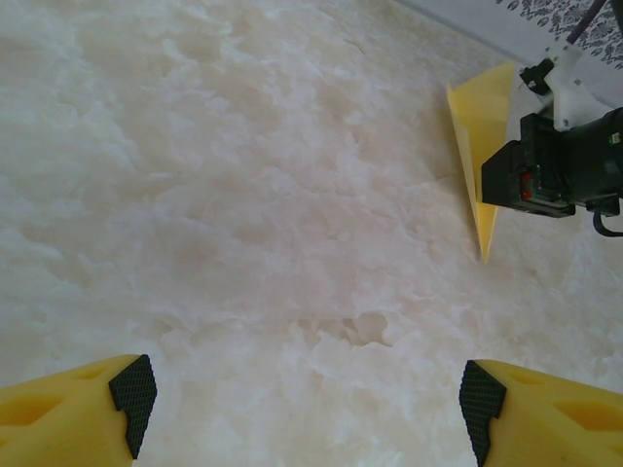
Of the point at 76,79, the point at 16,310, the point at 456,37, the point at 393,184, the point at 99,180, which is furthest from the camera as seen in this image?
the point at 456,37

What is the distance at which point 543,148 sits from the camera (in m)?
0.283

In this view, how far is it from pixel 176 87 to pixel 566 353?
436mm

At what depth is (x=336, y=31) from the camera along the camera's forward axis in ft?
1.369

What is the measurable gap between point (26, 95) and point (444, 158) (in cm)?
37.1

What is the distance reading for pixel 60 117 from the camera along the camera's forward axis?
261 mm

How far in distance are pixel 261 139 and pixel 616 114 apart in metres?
0.255

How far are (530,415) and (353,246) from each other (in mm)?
253

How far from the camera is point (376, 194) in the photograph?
351mm

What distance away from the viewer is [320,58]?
390 mm

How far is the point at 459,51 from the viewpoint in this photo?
0.507 m

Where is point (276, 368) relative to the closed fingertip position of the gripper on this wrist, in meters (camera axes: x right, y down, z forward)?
(-0.020, 0.054, 0.163)

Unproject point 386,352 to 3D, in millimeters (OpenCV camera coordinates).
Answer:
(63, 89, 294)

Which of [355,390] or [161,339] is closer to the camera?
[161,339]

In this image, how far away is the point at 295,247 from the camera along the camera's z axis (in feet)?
0.973

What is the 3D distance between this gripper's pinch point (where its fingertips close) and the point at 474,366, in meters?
0.039

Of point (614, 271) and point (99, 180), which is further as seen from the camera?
point (614, 271)

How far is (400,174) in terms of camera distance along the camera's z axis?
0.374 metres

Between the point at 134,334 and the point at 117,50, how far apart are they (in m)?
0.222

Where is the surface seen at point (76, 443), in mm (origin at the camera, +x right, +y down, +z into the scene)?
(-39, 36, 65)

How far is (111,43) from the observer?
29.9 cm

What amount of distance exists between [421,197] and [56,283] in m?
0.307

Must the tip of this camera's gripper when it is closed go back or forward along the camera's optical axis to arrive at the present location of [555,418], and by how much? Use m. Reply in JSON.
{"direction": "back", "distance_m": 0.030}

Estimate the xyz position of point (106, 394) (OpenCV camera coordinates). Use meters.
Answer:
(-0.039, 0.031, 0.075)

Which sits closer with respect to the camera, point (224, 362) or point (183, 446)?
point (183, 446)

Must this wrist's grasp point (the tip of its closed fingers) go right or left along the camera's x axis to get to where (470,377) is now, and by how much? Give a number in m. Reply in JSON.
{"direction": "right", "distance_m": 0.039}

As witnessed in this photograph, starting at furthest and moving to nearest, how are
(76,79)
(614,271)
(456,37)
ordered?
(456,37) > (614,271) > (76,79)
